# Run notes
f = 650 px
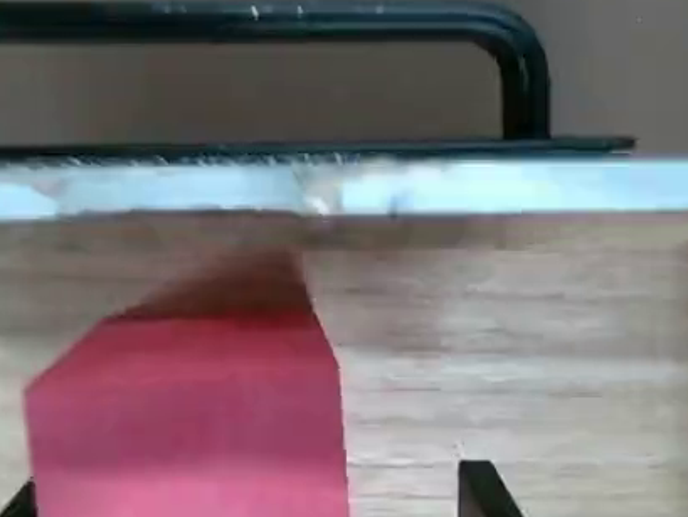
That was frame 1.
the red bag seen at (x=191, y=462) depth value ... 0.114 metres.
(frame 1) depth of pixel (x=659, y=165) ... 0.116 metres.
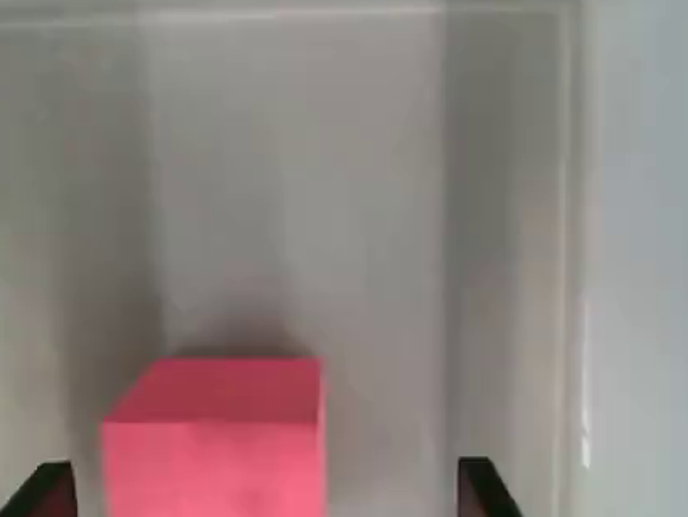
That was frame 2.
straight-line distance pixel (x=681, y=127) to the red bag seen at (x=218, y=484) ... 0.153 metres.
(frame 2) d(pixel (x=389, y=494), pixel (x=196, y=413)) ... 0.098 metres.
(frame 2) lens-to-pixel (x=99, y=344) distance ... 0.233 metres.
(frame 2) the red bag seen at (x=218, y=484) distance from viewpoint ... 0.172 metres.
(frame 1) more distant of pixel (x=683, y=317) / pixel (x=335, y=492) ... Pixel (x=683, y=317).
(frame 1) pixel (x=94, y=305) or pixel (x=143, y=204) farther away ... Pixel (x=94, y=305).
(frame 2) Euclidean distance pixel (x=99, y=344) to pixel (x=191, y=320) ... 0.035 metres.
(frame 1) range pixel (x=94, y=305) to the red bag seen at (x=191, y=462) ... 0.083 metres.
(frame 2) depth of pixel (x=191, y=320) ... 0.232 metres.
